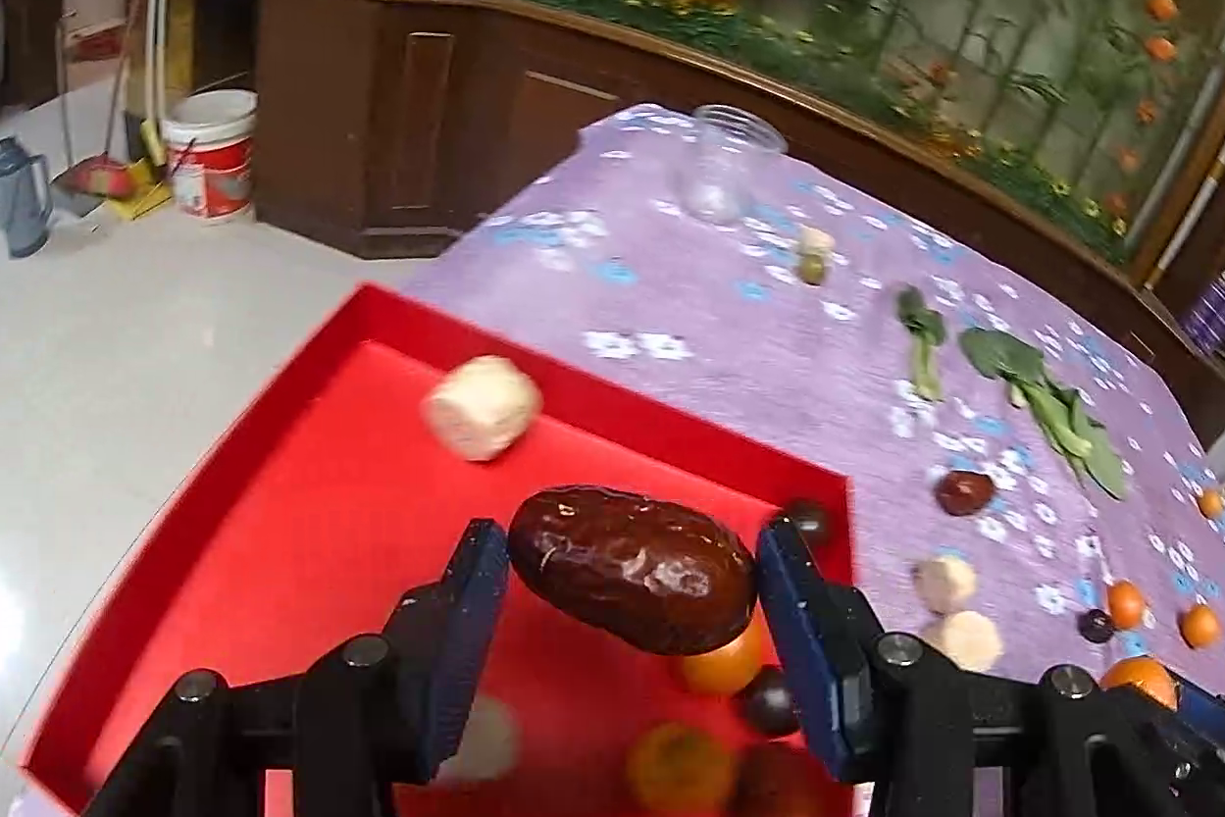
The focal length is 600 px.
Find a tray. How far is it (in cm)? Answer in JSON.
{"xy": [328, 500], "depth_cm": 19.9}
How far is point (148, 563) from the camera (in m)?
0.129
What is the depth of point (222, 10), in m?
1.299
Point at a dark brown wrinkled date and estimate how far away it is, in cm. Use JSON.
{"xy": [648, 571], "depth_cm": 10.9}
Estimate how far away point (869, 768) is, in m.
0.063
